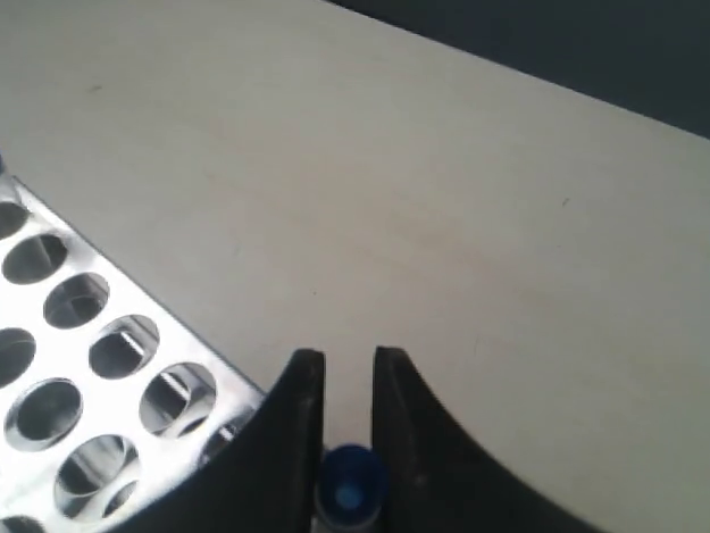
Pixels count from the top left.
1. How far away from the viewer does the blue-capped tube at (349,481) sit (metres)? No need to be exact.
~0.10 metres
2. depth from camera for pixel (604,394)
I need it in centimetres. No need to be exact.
~25 centimetres
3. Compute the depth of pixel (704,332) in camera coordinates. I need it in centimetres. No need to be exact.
~26 centimetres
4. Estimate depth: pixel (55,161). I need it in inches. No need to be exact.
~14 inches
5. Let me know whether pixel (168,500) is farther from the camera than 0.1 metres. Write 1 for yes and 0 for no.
0
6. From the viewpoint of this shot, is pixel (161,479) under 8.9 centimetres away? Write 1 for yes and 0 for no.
0
